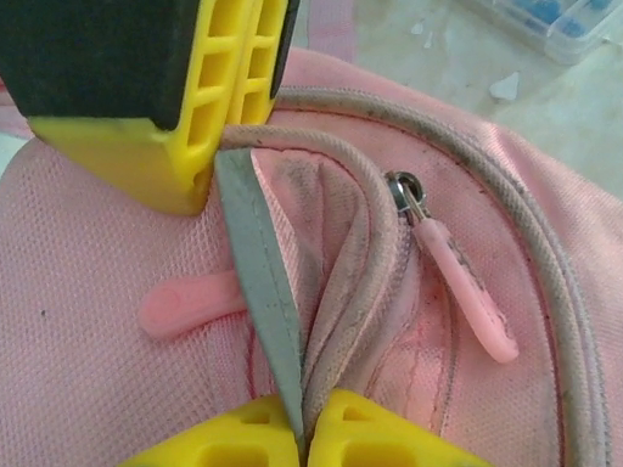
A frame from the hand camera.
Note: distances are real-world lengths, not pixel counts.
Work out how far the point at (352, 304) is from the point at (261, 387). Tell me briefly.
Close to 28 mm.

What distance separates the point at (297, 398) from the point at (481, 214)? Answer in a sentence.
It comes to 55 mm.

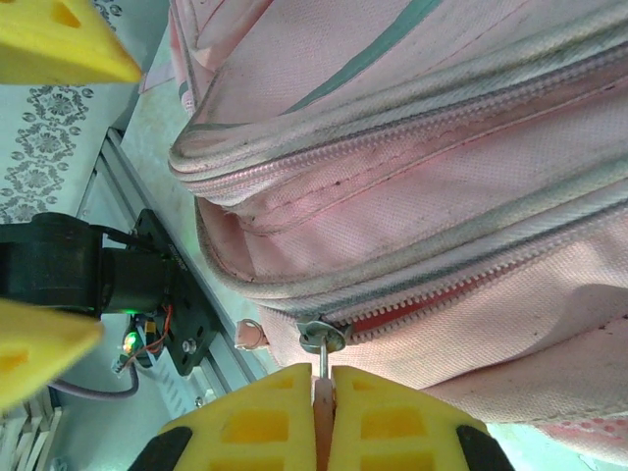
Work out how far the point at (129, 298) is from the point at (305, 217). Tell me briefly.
Close to 301 mm.

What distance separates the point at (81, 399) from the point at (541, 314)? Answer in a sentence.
It comes to 617 mm.

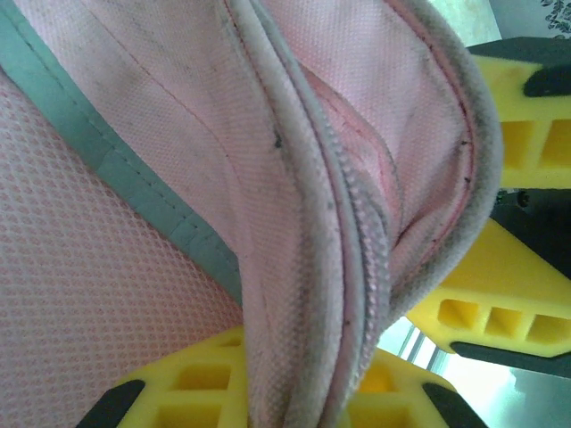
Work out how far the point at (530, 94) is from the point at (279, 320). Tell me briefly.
Close to 69 mm.

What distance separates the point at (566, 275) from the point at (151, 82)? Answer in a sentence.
It comes to 128 mm.

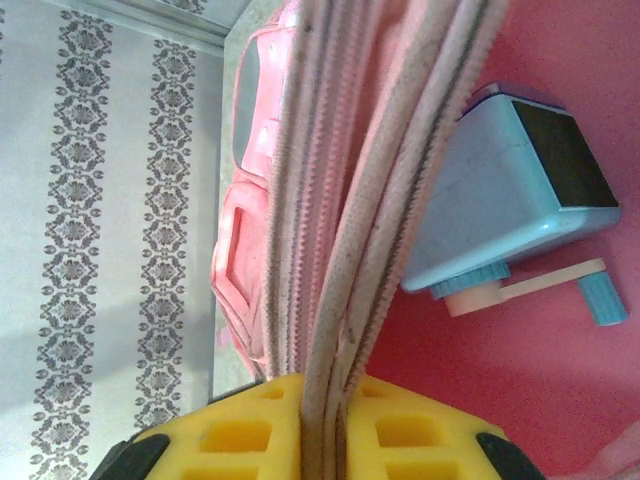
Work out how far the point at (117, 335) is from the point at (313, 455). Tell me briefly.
Close to 606 mm.

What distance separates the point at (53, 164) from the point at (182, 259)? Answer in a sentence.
It comes to 236 mm.

